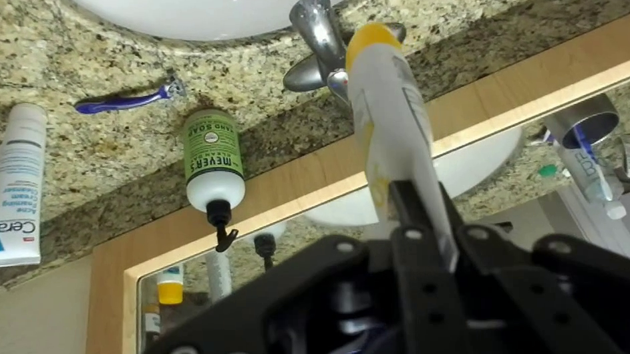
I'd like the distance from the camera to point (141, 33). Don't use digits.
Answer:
Five hundred thirty-one millimetres.
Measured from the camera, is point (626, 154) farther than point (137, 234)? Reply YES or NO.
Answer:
YES.
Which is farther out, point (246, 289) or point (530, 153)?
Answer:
Point (530, 153).
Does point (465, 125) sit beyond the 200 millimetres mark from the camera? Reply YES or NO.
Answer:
YES.
